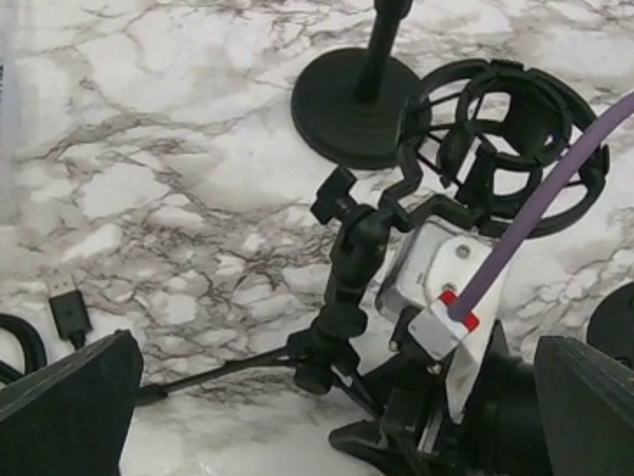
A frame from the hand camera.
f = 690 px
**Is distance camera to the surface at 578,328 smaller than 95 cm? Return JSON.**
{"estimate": true}

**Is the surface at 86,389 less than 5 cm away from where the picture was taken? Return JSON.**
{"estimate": false}

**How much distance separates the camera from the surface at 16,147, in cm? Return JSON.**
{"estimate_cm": 49.3}

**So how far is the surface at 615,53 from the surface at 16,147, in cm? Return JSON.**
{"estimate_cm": 50.6}

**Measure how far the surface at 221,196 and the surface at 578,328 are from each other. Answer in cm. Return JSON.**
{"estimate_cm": 27.2}

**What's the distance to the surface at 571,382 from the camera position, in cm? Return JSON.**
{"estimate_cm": 12.0}

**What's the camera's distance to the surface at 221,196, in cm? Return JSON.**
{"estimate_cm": 49.3}

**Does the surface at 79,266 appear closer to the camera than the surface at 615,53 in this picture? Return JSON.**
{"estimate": true}

